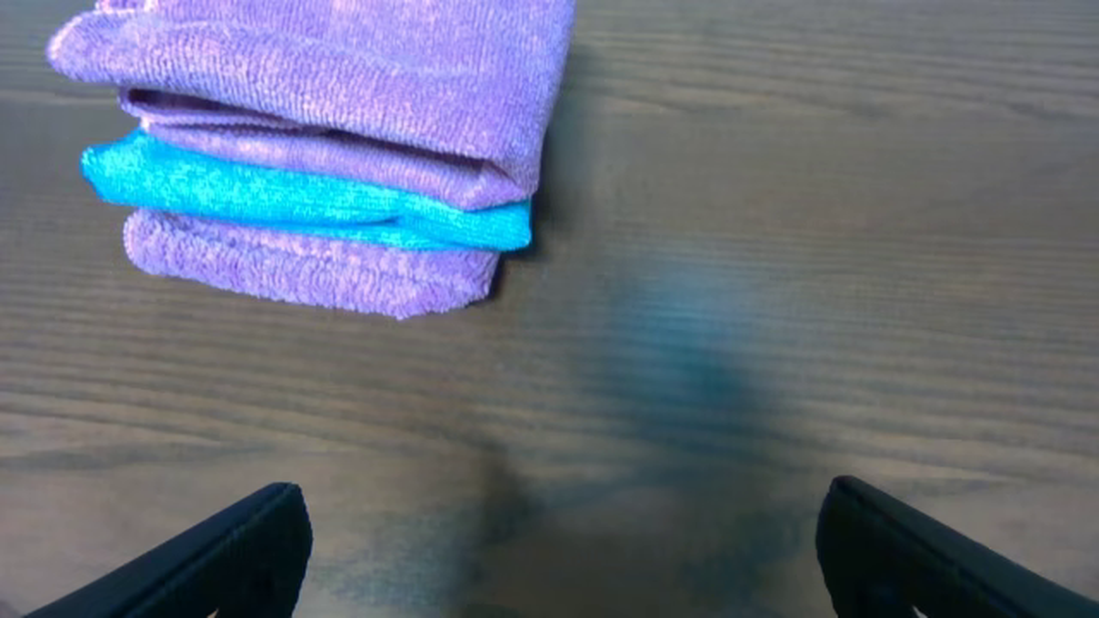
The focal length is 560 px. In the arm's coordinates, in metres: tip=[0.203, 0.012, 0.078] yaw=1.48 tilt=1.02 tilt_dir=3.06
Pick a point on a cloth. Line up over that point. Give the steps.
Cloth: pixel (390, 93)
Spot straight below the gripper: (553, 577)
Error right in the picture ≈ -0.048 m
Error up in the picture ≈ 0.117 m
Picture right, in the arm's axes = (cos(yaw), sin(yaw)) = (cos(1.48), sin(1.48)) = (0.091, 0.996)
Picture up, in the arm's axes = (-sin(yaw), cos(yaw)) = (-0.996, 0.091)
Move = error right × picture right + error up × picture up = -0.048 × (0.091, 0.996) + 0.117 × (-0.996, 0.091) = (-0.121, -0.037) m
Target = tip + move = (0.203, 0.012) + (-0.121, -0.037) = (0.082, -0.025) m
Distance to move = √((-0.121)² + (-0.037)²) = 0.127 m
Lined up to begin with (within 0.02 m)? 0.127 ≥ 0.02, so no
